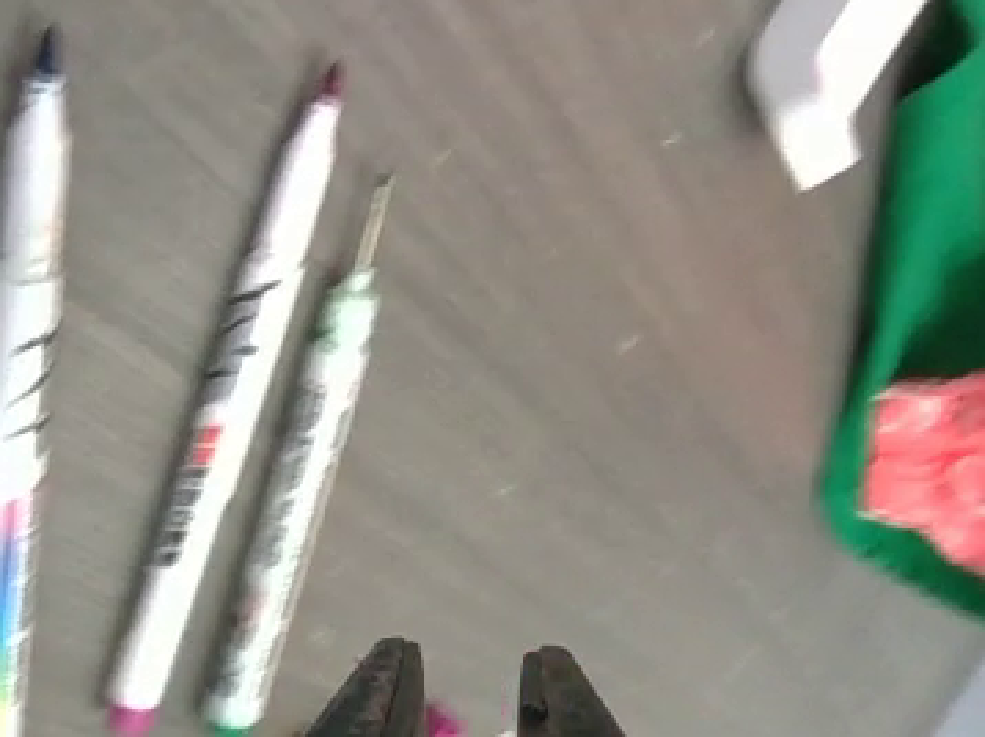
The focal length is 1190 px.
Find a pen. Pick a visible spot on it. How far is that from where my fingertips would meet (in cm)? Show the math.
Where the fingertips would meet: pixel (458, 673), depth ≈ 14.9 cm
Pen: pixel (257, 323), depth ≈ 21.6 cm
Forward = object depth - fingertip depth = 21.6 - 14.9 = 6.7 cm
Right of the fingertips ≈ -3.8 cm
Down from the fingertips ≈ -5.6 cm
Straight-line distance = sqrt(forward^2 + right^2 + down^2) = sqrt(6.7^2 + (-3.8)^2 + (-5.6)^2) = 9.5 cm
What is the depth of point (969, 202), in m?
0.407
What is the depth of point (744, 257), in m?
0.342
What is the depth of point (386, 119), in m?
0.225
